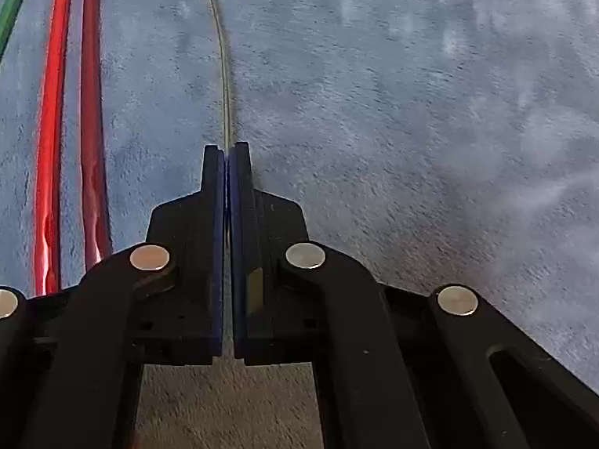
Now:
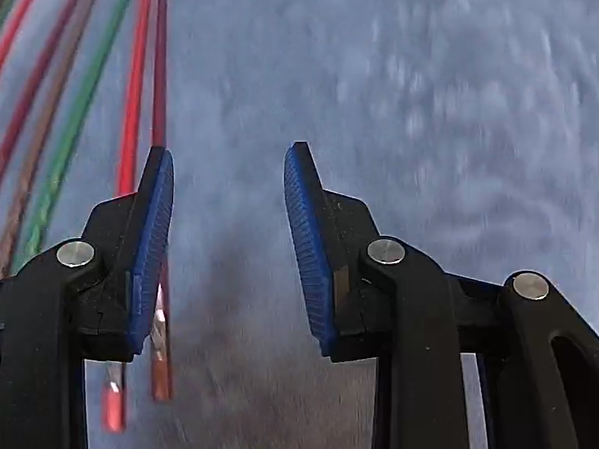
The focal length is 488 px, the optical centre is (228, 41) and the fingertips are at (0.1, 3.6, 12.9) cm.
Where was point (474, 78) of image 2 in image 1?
out of view
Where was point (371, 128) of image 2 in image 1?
[394, 54]
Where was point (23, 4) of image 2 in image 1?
out of view
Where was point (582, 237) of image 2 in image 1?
out of view
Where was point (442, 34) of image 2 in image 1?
out of view
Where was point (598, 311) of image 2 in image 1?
out of view
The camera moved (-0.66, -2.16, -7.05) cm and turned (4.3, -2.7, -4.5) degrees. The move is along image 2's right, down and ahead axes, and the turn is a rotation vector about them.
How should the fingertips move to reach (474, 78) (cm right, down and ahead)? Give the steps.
Match in image 1: out of view, so can't triangulate
Estimated depth ~ 22.5 cm
Right of the camera ~ 12.5 cm
Down from the camera ~ 1.9 cm
From the fingertips = (right, down, depth) - fingertips = (12.5, 1.9, 22.5) - (0.1, 3.6, 12.9) = (12.4, -1.7, 9.6) cm
Is that point where the fingertips would close? no
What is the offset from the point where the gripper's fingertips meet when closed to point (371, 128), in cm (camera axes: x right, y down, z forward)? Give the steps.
Match in image 1: (394, 54)
Lens distortion: small
Without the rotation = (394, 54) rotated by (-4.3, 2.7, 4.5) degrees = (418, 106)
Parallax in x = 418 - 371 = 47 px
Pixels from centre = 418 - 228 = 190 px
Depth = (focal length * move right - pixels from centre * move ahead) / parallax = (488 * (-0.66) - 190 * (-7.05)) / 47 = (-322.08 - (-1339.5)) / 47 = 1017.42 / 47 = 21.6 cm
Right of the camera ~ 6.6 cm
Down from the camera ~ 4.1 cm
From the fingertips = (right, down, depth) - fingertips = (6.6, 4.1, 21.6) - (0.1, 3.6, 12.9) = (6.5, 0.5, 8.7) cm
Is that point where the fingertips would close? no
